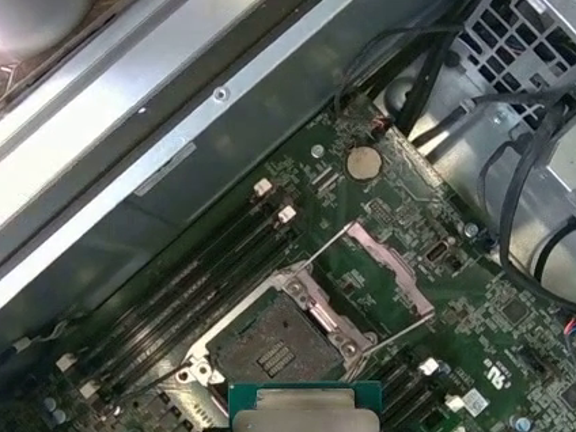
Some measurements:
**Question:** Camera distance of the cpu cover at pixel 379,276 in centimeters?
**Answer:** Approximately 31.4 cm.

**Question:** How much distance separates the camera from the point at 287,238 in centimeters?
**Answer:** Approximately 31.2 cm.

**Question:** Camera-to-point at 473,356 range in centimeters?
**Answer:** Approximately 30.9 cm.

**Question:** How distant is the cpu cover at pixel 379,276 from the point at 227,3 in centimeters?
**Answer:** Approximately 20.0 cm.

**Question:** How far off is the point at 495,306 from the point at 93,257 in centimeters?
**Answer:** Approximately 22.3 cm.

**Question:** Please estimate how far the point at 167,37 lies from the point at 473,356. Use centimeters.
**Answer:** Approximately 27.4 cm.

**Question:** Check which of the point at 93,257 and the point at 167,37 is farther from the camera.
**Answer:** The point at 167,37.

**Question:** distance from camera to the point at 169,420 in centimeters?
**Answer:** Approximately 29.8 cm.

